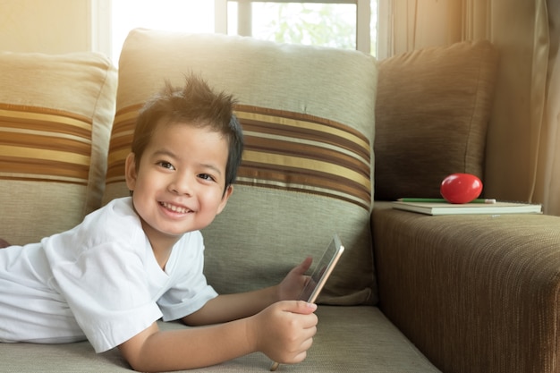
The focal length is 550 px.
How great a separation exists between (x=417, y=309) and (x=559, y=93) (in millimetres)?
663

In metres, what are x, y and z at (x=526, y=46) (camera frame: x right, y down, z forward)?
(0.65, -0.37, 1.43)

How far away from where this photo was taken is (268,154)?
1161 mm

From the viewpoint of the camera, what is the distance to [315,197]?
3.77ft

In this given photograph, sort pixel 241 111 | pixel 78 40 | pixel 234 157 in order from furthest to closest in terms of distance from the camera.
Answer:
pixel 78 40
pixel 241 111
pixel 234 157

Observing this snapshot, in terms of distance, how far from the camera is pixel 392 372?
2.56ft

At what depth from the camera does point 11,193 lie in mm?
1162

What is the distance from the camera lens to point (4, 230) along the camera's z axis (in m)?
1.14

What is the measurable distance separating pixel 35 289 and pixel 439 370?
69cm

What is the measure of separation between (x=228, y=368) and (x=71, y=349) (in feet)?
0.89

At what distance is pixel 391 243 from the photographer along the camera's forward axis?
1.09m

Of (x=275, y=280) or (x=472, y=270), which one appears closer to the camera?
(x=472, y=270)

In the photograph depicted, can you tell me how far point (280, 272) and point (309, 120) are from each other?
0.34 metres

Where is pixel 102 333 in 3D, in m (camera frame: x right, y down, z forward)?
(-0.26, 0.21, 0.79)

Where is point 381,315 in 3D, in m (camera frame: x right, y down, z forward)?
(0.21, 0.26, 1.12)

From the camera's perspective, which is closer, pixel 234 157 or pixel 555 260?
pixel 555 260

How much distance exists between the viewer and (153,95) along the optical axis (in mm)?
1188

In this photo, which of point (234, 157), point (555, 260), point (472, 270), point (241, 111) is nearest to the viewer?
point (555, 260)

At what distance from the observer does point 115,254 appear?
82 centimetres

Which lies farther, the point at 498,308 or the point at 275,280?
the point at 275,280

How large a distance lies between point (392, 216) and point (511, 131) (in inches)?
21.8

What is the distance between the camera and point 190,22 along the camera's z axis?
199 cm

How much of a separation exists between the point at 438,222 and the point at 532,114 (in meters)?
0.65
